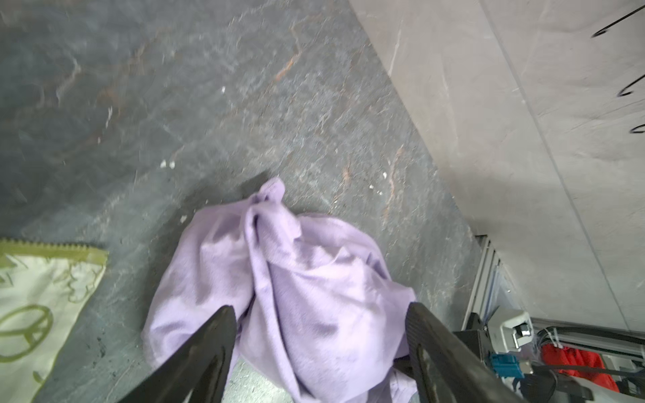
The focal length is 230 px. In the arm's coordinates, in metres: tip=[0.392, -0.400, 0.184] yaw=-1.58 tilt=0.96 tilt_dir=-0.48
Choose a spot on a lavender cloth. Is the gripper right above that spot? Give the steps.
Lavender cloth: pixel (321, 338)
Going straight down, the gripper lands at: (253, 305)
Error right in the picture ≈ 0.046 m
Error up in the picture ≈ -0.021 m
Picture right, in the arm's axes = (cos(yaw), sin(yaw)) = (cos(-1.58), sin(-1.58)) = (-0.009, -1.000)
Picture up, in the arm's axes = (-sin(yaw), cos(yaw)) = (1.000, -0.009)
Move = error right · picture right + error up · picture up = 0.046 · (-0.009, -1.000) + (-0.021) · (1.000, -0.009) = (-0.021, -0.046) m
New position = tip + move = (0.392, -0.400) + (-0.021, -0.046) = (0.371, -0.446) m
Length of the move = √((-0.021)² + (-0.046)²) = 0.051 m
Lined up (within 0.02 m)? 0.051 ≥ 0.02, so no
